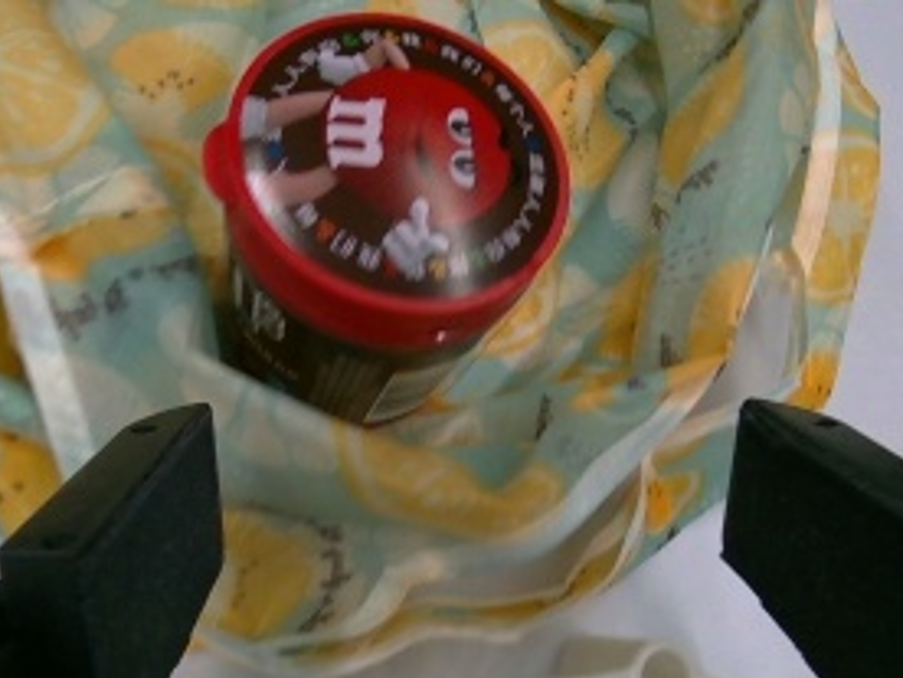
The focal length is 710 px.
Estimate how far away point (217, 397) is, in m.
0.133
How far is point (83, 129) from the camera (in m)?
0.146
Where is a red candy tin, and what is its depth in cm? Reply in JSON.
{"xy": [384, 155], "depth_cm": 12.7}
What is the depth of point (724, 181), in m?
0.177
